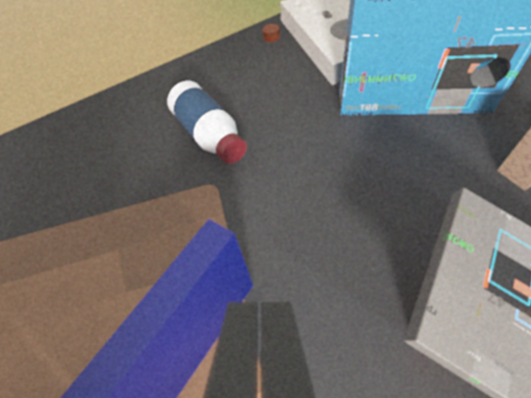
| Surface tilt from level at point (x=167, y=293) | 0° |
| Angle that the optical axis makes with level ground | 56° |
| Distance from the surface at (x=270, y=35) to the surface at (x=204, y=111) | 20.6 centimetres |
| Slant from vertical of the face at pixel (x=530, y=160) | 0° |
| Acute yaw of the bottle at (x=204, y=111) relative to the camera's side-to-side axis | 55° |
